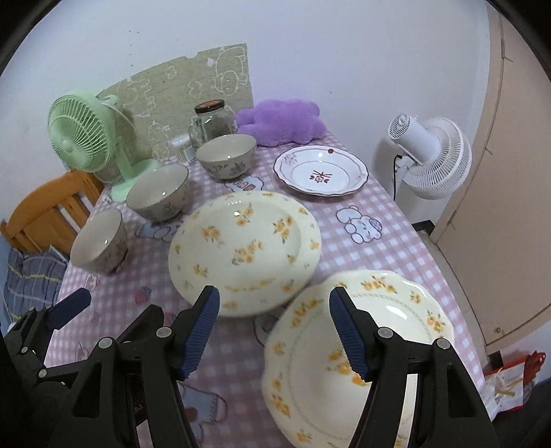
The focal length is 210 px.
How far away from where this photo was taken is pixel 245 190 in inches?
15.49

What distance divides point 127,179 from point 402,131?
0.75 meters

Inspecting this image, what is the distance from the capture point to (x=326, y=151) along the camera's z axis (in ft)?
1.39

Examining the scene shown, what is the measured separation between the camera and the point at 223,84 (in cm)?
43.7

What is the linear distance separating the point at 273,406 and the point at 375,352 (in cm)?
13.6

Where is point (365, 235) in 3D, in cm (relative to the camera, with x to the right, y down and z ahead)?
(13.9, -0.2, 30.1)

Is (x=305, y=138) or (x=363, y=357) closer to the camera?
(x=363, y=357)

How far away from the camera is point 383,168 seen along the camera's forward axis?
0.74m

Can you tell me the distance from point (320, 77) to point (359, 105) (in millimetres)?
161

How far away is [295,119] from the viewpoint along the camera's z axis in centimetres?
46.0

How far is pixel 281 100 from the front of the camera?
0.47m

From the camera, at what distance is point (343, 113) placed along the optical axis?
55.6 centimetres

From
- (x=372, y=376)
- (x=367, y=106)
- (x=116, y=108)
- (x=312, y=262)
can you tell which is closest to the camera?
(x=372, y=376)

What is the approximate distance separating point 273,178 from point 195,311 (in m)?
0.35

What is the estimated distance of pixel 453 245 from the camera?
3.056 ft

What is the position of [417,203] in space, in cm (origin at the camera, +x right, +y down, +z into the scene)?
(78.4, -17.9, 95.6)

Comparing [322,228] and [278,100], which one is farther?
[278,100]
